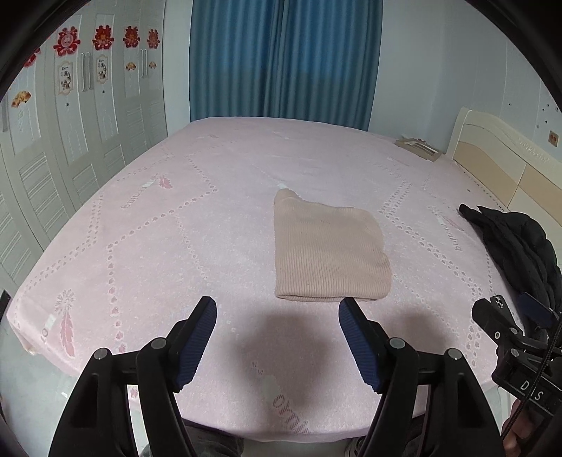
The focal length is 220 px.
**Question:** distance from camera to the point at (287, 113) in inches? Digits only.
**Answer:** 73.7

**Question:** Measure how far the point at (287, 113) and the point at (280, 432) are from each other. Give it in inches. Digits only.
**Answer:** 89.6

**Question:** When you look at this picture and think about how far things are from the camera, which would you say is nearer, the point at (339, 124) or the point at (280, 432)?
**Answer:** point at (280, 432)

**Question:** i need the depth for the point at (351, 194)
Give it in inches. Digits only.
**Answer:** 25.1

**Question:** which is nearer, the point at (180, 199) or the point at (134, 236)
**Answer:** point at (134, 236)

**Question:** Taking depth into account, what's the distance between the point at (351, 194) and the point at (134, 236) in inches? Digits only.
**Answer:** 24.5

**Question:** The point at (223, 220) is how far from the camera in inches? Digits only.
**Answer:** 19.6

